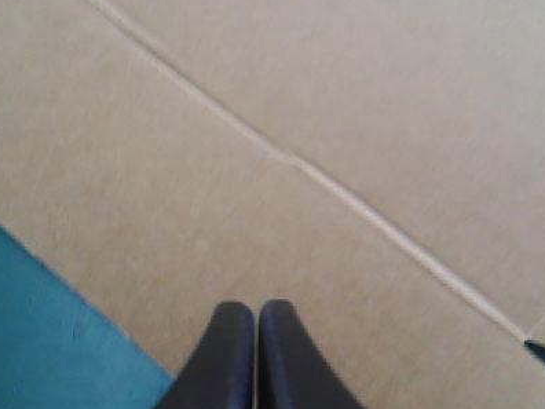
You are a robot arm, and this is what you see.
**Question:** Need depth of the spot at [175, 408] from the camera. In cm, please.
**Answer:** around 8.5 centimetres

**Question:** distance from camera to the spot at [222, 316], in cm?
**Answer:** around 11.2 centimetres

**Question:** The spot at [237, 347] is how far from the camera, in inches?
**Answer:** around 4.0 inches

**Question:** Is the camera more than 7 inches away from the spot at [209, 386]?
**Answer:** no

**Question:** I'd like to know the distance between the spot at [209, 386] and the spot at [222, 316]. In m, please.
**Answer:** around 0.023 metres

